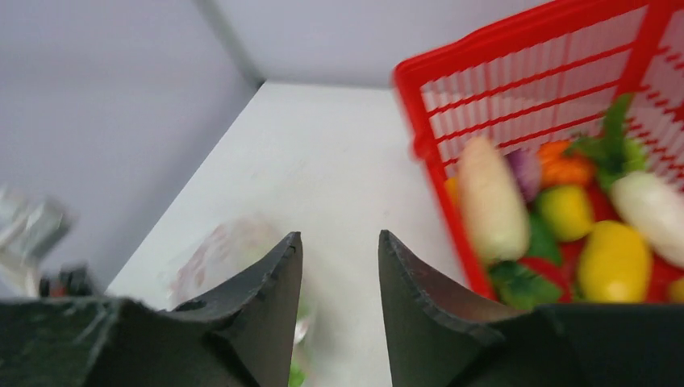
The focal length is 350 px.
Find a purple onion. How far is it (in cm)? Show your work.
Position in the image: (523, 161)
Edge pixels: (518, 149), (537, 194)
Size in the image = √((537 - 518)² + (194 - 149)²) = 49 px
Physical size ≈ 6.2 cm
Depth = focal length · physical size / size in the image = 350 · 6.2 / 49 = 44.3 cm
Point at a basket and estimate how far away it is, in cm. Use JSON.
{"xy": [521, 85], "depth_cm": 42.3}
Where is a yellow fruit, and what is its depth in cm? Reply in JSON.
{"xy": [616, 260], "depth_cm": 37.3}
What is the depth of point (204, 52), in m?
0.83
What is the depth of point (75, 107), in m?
0.64
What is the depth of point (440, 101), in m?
0.44
